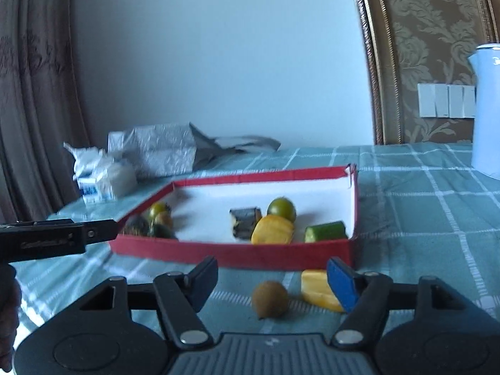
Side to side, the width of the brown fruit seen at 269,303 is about 0.030 meters.
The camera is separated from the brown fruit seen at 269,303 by 0.184 meters.
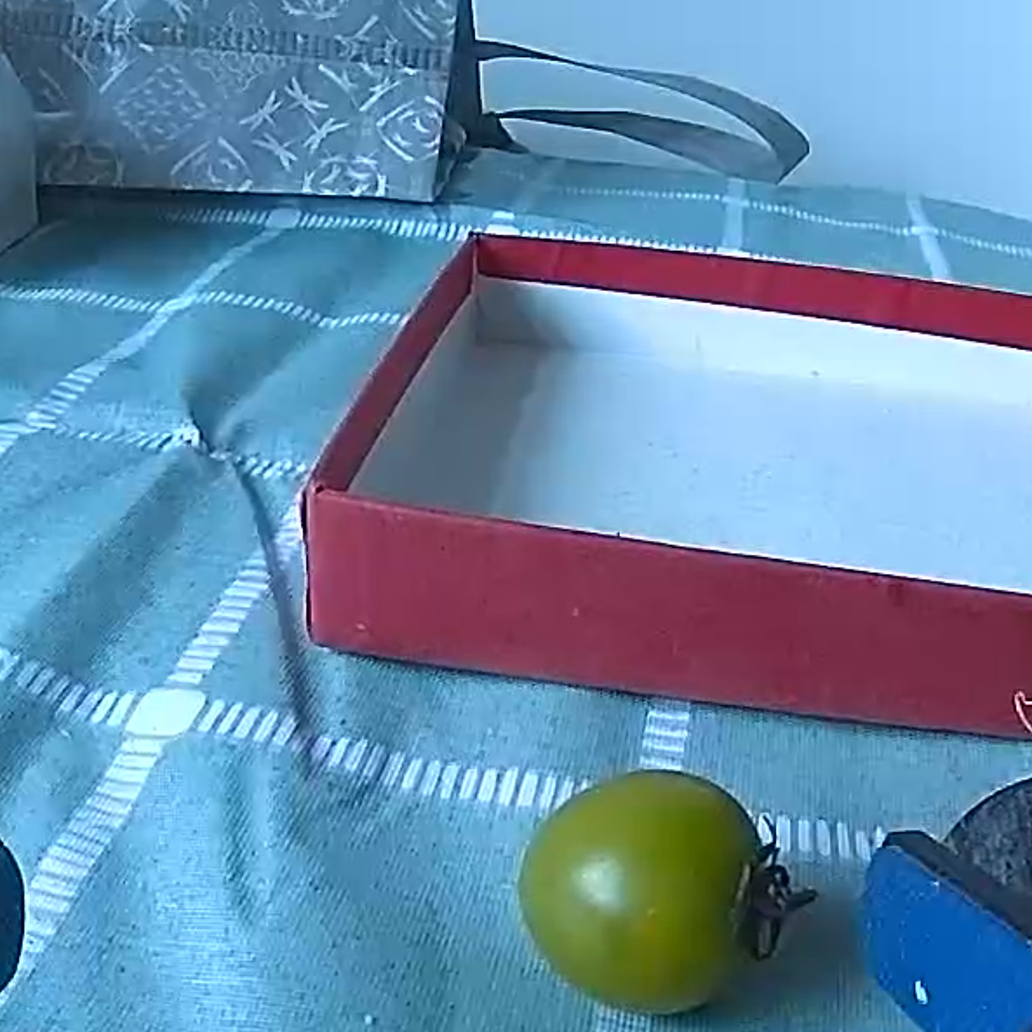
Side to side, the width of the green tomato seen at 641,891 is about 0.035 meters.
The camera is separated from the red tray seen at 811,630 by 0.230 meters.
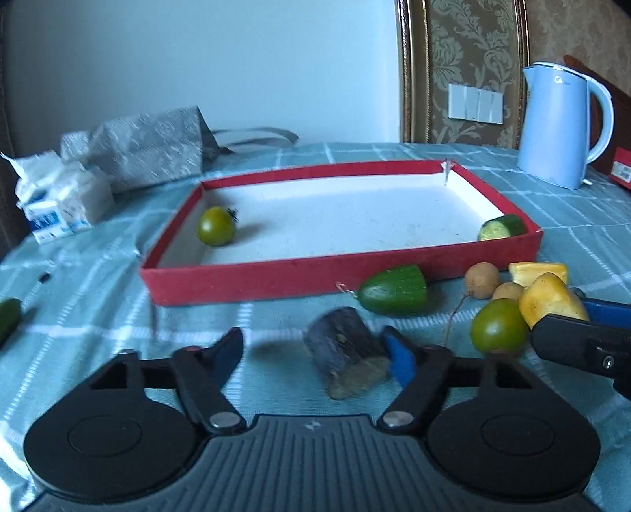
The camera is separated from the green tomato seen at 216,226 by 0.247 meters.
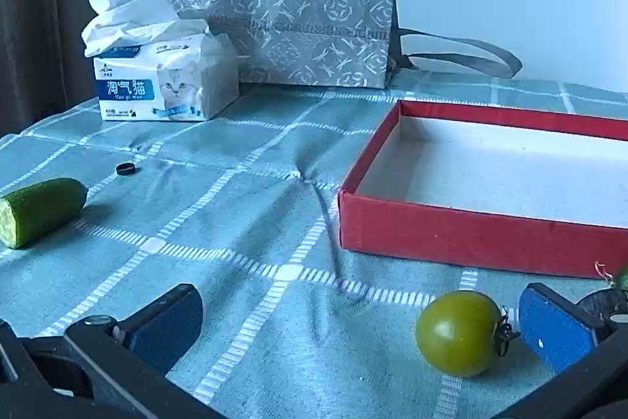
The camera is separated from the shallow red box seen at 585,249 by 0.228 meters.
